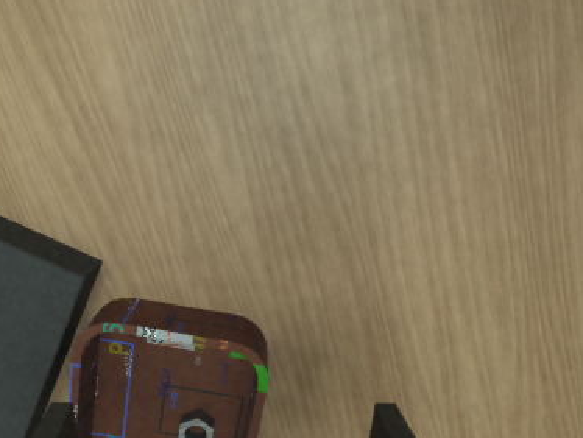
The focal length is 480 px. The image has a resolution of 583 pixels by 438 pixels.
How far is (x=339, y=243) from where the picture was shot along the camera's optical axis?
0.698 ft

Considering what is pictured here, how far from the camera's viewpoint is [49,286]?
18.1 centimetres

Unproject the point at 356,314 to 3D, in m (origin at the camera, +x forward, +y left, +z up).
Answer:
(0.220, -0.029, -0.044)

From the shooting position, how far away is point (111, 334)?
0.210m

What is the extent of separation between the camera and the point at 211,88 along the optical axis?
0.643 ft

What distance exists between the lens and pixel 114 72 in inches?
7.55

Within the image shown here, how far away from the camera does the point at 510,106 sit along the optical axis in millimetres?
207

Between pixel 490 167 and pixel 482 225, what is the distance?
0.079 feet

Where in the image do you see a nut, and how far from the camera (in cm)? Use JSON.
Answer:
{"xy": [192, 437], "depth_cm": 21.9}

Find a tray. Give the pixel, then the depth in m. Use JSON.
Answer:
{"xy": [147, 415], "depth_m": 0.220}

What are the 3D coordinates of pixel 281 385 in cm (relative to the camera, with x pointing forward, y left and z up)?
(22.5, 0.5, -8.1)

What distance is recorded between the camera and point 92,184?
0.199m

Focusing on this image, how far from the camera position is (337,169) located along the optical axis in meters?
0.206
